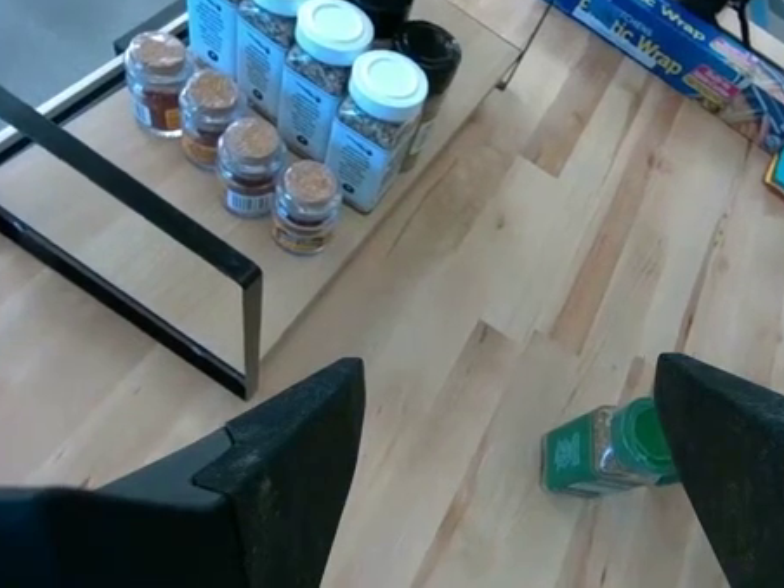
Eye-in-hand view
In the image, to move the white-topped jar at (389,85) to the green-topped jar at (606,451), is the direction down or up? down
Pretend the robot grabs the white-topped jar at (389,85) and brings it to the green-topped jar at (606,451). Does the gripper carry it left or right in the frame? right
